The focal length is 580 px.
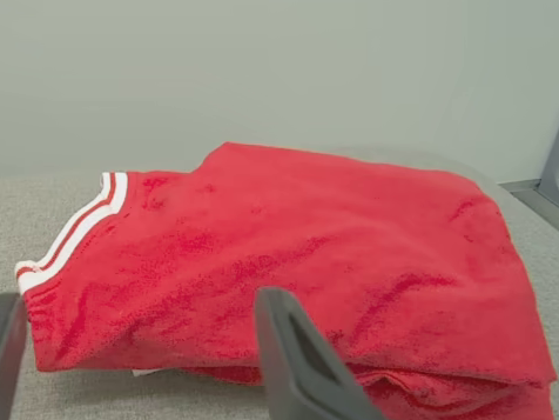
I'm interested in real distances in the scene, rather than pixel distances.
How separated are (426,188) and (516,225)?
0.376ft

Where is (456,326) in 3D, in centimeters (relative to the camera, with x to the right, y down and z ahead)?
(6.5, 4.5, 24.1)

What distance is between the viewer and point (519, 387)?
0.824 ft

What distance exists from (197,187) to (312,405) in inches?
8.47

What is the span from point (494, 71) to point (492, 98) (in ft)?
0.131

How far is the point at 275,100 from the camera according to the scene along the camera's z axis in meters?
0.808

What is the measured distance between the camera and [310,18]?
768 millimetres

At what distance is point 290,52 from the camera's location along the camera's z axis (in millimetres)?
781

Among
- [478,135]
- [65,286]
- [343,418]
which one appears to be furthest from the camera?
[478,135]

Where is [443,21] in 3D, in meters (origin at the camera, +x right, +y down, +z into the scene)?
(0.199, -0.236, 0.837)

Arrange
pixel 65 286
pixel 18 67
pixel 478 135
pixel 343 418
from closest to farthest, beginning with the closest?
pixel 343 418 < pixel 65 286 < pixel 18 67 < pixel 478 135

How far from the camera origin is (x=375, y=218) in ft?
0.935

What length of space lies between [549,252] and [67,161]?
570 mm

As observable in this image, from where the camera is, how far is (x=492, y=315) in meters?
0.248

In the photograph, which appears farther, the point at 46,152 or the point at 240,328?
the point at 46,152

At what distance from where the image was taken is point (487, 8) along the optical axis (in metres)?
0.851

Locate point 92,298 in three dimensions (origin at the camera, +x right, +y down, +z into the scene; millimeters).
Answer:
(-75, 36, 227)

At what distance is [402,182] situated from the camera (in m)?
0.313

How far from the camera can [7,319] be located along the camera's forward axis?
0.088 meters

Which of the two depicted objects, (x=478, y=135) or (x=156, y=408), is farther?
(x=478, y=135)

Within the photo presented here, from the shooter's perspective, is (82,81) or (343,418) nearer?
(343,418)

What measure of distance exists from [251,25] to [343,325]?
58.0cm

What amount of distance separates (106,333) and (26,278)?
0.045 meters
